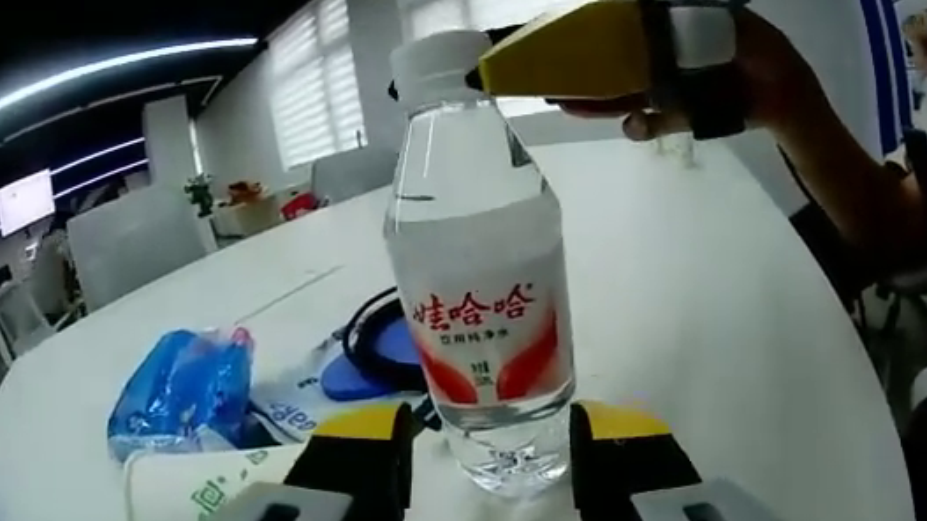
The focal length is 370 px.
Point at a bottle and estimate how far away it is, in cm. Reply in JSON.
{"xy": [474, 217], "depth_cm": 9.6}
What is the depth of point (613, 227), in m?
0.453
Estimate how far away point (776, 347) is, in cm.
18.1
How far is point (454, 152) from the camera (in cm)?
9.9
